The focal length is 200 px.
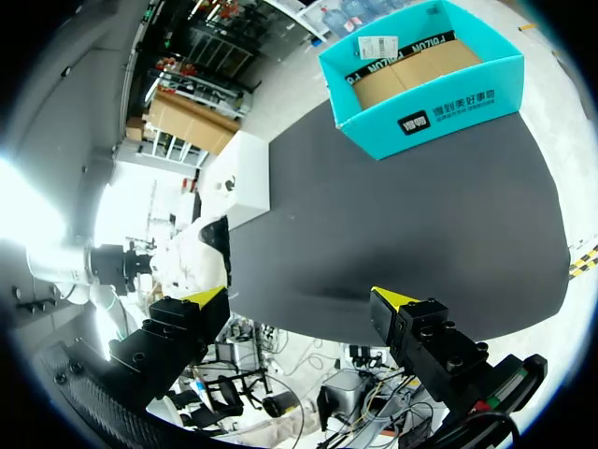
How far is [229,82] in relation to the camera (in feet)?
9.966

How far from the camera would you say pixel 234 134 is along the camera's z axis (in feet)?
10.918

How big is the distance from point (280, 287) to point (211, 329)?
53.1cm

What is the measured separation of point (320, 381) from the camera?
1.233 metres

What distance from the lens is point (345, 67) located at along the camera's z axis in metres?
0.418

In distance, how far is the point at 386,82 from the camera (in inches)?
15.63

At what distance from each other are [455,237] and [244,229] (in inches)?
29.21

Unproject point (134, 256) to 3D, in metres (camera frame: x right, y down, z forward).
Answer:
(-0.341, 0.074, 0.294)

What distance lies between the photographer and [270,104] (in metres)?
2.594

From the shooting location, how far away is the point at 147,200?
12.377 ft

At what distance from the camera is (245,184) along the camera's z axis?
636mm

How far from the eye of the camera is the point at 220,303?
0.323 ft

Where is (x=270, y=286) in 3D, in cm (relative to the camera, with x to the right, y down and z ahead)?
(-10.1, 22.0, 63.2)

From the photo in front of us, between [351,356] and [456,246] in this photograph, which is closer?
[456,246]

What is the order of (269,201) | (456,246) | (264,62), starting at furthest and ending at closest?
(264,62), (269,201), (456,246)

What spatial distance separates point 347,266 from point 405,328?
37.8 centimetres

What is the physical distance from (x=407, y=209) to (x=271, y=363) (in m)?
2.070

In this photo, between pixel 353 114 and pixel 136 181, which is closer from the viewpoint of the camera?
pixel 353 114

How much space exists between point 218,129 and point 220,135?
14.0cm

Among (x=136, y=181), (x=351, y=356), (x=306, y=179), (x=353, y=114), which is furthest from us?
(x=136, y=181)

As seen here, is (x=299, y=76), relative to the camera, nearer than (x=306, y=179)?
No

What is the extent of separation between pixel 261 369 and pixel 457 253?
2.217 m

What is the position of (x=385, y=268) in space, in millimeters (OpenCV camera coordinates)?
(174, 99, 372)
